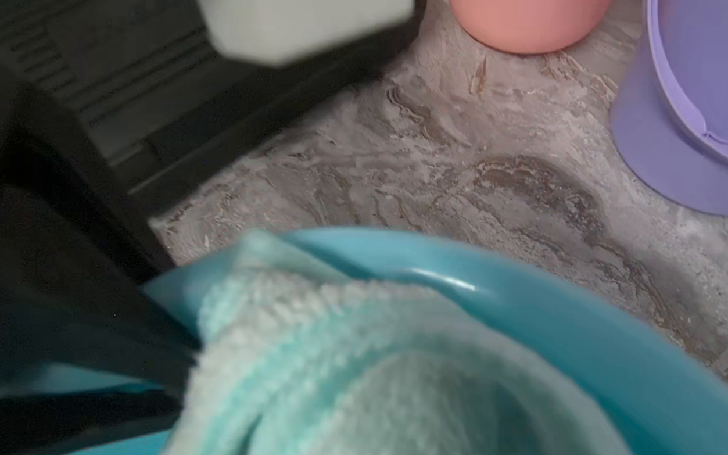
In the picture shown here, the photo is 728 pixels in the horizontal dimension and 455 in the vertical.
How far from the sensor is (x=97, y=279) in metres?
0.074

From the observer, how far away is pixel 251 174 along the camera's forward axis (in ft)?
1.224

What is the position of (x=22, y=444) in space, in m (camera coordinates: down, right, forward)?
(0.038, -0.063, 0.079)

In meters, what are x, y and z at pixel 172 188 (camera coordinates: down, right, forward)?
(-0.029, -0.159, 0.354)

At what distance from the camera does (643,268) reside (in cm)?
28.2

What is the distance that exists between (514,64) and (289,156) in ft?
0.813

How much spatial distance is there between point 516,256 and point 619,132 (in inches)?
5.57

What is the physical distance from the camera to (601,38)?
1.340ft

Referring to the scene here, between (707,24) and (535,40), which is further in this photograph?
(535,40)

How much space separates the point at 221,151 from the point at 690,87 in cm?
35.6

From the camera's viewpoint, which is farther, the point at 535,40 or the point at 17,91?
the point at 535,40

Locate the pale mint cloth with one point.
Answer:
(368, 427)

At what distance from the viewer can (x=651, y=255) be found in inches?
11.26

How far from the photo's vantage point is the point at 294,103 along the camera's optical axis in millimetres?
378

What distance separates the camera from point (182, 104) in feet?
1.077

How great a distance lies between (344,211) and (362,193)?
0.023 m

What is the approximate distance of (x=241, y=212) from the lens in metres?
0.355

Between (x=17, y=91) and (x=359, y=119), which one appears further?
(x=359, y=119)
